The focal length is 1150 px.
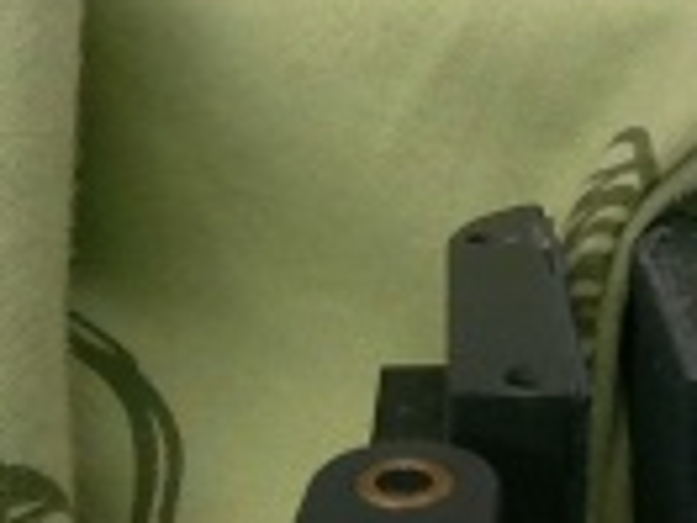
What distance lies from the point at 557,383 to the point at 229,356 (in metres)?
0.05

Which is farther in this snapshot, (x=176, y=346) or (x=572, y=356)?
(x=176, y=346)

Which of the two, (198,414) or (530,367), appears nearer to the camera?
(530,367)

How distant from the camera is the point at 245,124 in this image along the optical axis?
11.9cm

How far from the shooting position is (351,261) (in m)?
0.12

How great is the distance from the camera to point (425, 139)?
4.33 inches

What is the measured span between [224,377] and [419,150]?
0.03m

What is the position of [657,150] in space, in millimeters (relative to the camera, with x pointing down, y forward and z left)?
(-10, 97, -27)

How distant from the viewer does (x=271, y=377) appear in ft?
0.39

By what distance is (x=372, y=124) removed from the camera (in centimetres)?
11.2

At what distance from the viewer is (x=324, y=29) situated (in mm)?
114

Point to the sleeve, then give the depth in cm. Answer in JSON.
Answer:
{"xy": [261, 97], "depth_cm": 11.7}

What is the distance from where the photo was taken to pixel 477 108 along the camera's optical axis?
0.11 meters

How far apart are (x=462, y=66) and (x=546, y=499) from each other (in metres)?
0.05

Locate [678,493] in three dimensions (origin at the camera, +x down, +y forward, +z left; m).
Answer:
(0.016, 0.075, -0.022)

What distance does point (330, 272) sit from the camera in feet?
0.38

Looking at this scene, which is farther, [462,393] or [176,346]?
[176,346]
